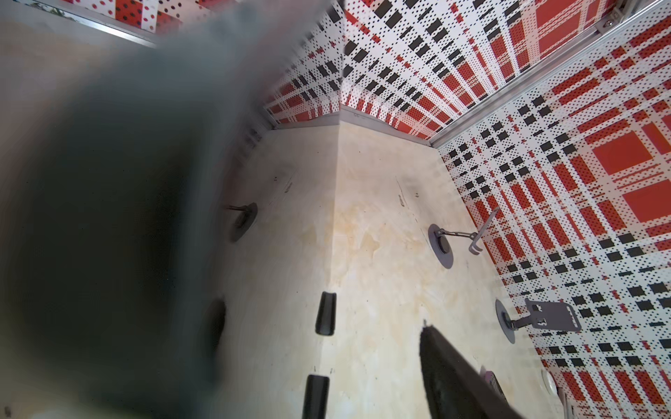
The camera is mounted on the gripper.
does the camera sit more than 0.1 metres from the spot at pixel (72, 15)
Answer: Yes
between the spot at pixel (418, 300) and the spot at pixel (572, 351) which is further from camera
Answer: The spot at pixel (572, 351)
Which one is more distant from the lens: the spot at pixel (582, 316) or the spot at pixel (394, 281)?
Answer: The spot at pixel (582, 316)
